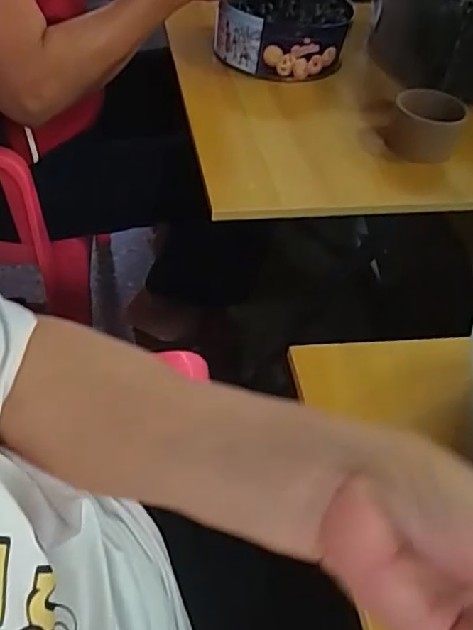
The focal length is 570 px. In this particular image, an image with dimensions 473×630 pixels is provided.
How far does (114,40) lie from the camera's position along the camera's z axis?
655 mm

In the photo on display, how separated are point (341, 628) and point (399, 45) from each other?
0.811 m

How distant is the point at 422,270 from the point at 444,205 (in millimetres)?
535

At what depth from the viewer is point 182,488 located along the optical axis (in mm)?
263

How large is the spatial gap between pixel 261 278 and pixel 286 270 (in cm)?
6.0

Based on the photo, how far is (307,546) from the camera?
229mm

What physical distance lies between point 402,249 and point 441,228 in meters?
0.083

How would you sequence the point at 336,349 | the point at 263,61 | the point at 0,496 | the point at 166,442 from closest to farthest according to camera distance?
the point at 0,496 < the point at 166,442 < the point at 336,349 < the point at 263,61

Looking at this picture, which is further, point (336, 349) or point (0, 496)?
point (336, 349)

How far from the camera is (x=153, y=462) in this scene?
0.873 ft

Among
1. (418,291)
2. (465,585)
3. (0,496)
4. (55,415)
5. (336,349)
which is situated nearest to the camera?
(465,585)

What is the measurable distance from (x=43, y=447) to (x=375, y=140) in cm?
58.6

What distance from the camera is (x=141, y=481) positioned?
277 millimetres

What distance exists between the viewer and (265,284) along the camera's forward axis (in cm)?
128.6

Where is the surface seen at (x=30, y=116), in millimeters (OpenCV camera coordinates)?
(-234, -225, 628)

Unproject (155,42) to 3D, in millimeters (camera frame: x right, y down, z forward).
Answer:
(-149, -503, 1035)

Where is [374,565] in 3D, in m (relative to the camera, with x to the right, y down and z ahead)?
(0.049, 0.089, 0.209)

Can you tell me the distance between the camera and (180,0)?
0.693m

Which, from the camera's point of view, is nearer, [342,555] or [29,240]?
[342,555]

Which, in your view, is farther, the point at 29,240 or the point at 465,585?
the point at 29,240

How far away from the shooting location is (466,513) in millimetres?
208

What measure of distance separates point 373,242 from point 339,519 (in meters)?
0.997

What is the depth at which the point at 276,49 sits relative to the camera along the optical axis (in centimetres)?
78.5
